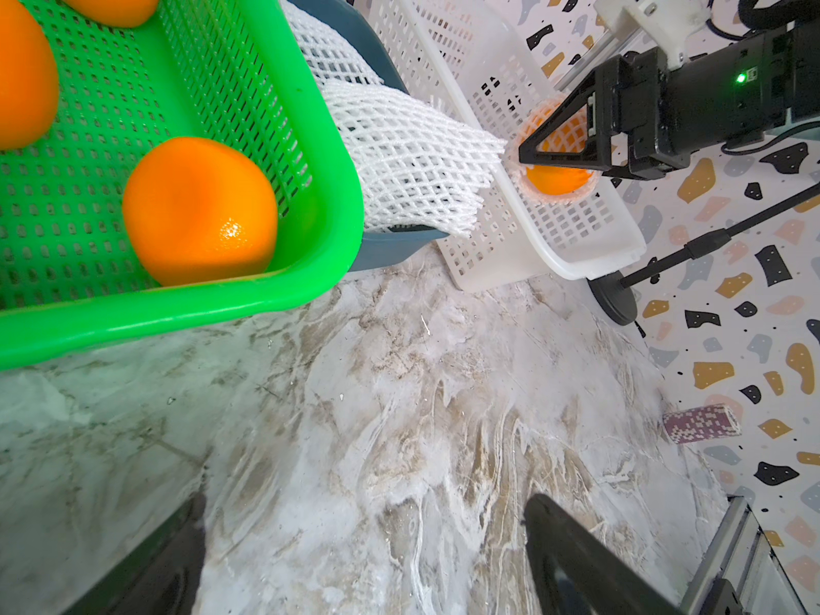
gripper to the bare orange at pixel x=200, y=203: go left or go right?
Left.
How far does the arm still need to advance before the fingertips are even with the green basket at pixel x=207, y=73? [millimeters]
204 mm.
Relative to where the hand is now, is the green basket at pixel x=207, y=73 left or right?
Left.
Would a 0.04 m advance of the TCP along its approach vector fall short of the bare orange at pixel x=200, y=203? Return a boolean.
True
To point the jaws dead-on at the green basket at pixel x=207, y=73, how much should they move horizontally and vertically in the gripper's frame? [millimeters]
Left by 101 mm and up by 120 mm.
